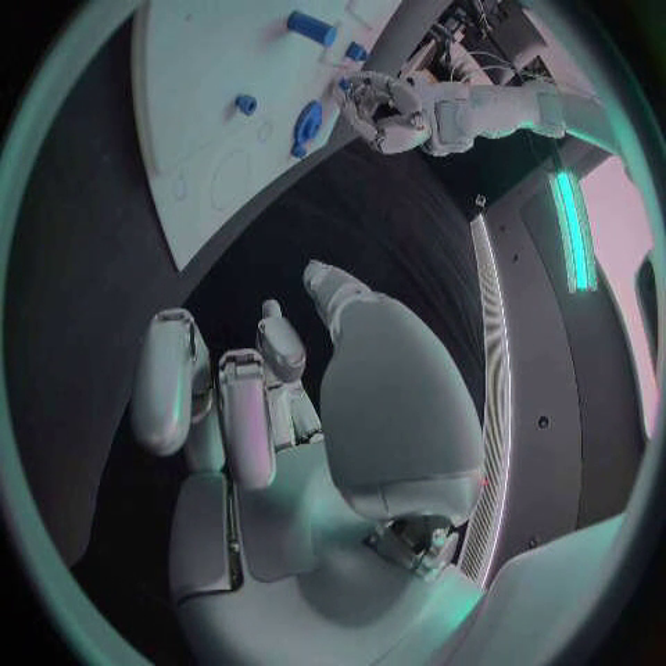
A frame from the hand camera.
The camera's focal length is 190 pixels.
What depth does the camera see the surface at <212, 160> at (cm)?
13 centimeters.
How far is the surface at <269, 153> beyond the surface at <232, 160> as seen from the camera (cm)?
5 centimeters.
Please tell me the depth of the surface at <185, 189> as seen from the camera. Answer in cm.
12 centimeters.
how far away is the surface at <228, 190> from the camera in this shot
Answer in cm.
19 centimeters.
Camera-to-surface at <185, 269> range (cm)?
20 centimeters.
How far away from the viewer does the surface at <236, 196> sit (cm)?
21 centimeters.
